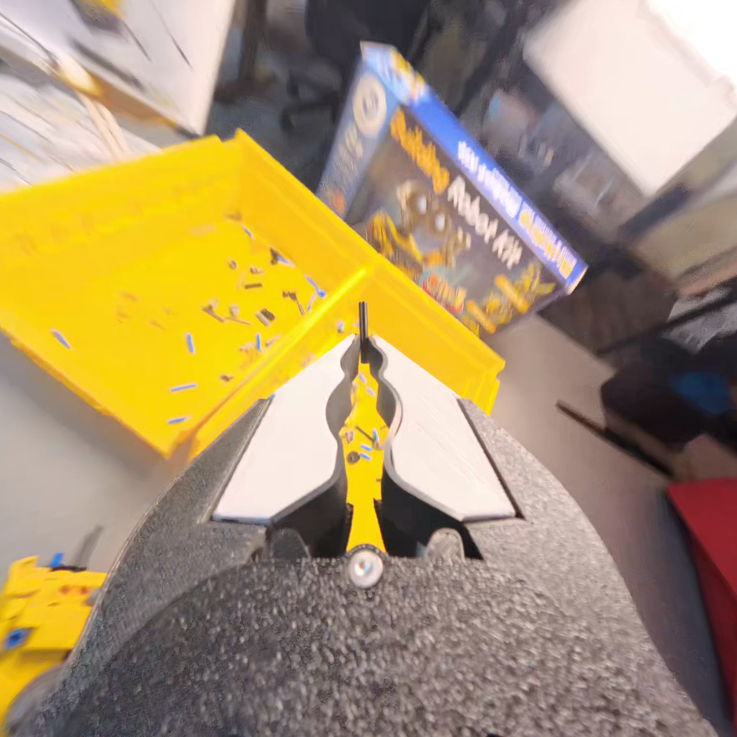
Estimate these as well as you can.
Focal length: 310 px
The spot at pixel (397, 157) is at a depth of 13.3 inches.
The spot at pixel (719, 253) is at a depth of 108.7 inches.
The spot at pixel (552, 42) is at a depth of 10.7 inches.
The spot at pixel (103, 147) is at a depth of 14.5 inches.
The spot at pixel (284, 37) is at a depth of 80.4 inches.
